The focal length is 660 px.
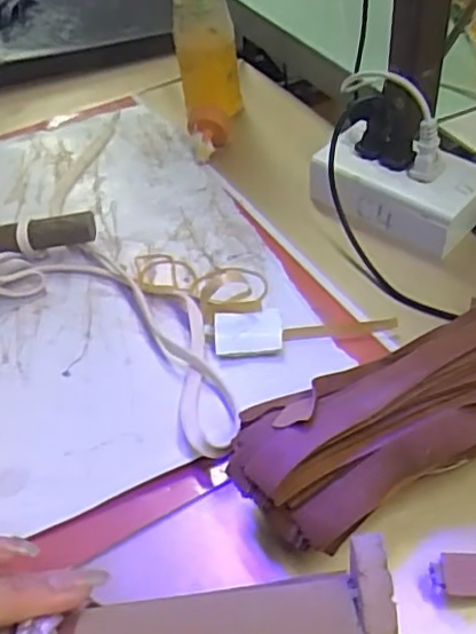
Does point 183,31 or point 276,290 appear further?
point 183,31

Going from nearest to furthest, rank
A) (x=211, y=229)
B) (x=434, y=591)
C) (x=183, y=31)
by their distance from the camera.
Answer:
(x=434, y=591) → (x=211, y=229) → (x=183, y=31)

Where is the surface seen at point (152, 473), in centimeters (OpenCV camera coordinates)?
(-4.5, 8.3, 35.1)

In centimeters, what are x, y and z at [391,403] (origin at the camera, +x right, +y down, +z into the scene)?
(7.4, 4.2, 31.2)

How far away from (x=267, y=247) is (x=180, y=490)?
0.199 metres

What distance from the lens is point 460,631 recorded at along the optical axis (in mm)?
284

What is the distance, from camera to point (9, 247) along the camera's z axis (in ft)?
1.555

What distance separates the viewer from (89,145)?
1.934ft

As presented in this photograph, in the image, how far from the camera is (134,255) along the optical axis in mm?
487

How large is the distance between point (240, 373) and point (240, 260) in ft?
0.347

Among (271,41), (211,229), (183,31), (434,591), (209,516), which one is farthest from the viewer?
(271,41)

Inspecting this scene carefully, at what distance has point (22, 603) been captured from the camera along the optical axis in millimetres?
204

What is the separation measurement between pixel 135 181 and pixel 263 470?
322 millimetres

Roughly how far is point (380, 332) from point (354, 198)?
0.406 ft

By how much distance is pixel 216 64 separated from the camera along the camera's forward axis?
1.890ft

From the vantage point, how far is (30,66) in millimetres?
711

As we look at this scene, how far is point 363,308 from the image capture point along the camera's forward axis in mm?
432

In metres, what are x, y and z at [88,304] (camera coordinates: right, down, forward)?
(-0.098, -0.007, 0.453)

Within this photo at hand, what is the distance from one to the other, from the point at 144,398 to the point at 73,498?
0.073m

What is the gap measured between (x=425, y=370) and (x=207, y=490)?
0.130 meters

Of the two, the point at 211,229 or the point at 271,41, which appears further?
the point at 271,41

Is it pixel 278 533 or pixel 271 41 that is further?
pixel 271 41

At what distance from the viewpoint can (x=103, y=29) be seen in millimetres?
712
